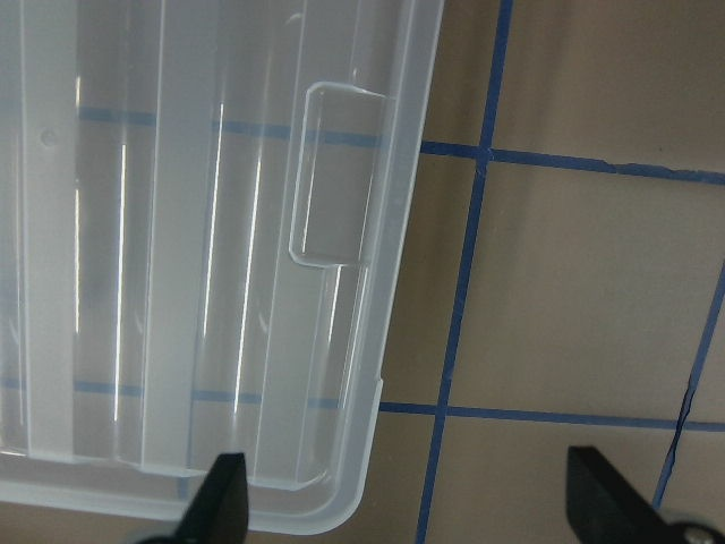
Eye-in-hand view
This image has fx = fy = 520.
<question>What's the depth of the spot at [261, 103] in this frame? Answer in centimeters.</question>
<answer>41.4 cm</answer>
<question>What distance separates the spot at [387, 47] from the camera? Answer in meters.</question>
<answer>0.408 m</answer>
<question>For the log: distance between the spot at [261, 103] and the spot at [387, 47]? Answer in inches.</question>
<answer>4.3 in</answer>
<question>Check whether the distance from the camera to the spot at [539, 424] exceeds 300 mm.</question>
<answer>yes</answer>
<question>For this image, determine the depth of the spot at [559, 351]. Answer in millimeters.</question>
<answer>487 mm</answer>
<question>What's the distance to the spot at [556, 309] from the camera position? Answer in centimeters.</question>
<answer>47.6 cm</answer>
